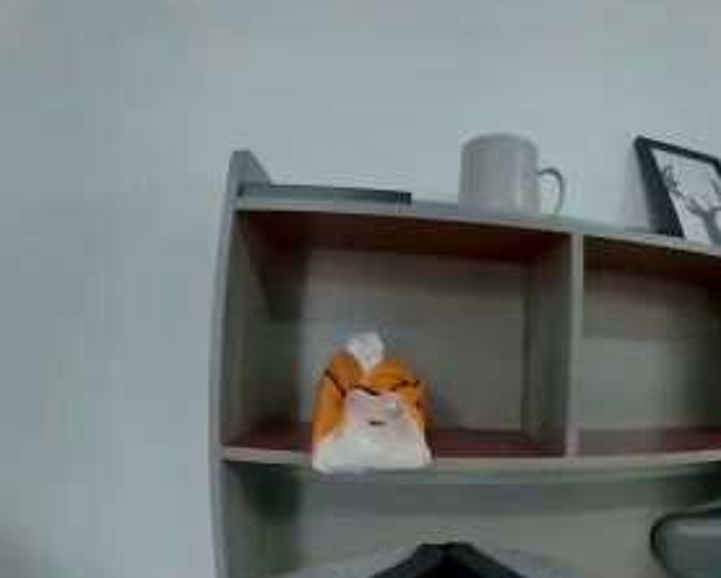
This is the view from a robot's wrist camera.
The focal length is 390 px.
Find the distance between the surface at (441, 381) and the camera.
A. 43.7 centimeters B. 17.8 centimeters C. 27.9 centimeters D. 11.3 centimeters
A
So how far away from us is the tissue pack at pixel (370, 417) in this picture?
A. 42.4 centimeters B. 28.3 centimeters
B
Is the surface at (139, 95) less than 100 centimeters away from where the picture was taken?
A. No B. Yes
B
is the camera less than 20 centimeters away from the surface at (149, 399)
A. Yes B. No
B
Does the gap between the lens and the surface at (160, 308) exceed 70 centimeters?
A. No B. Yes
A
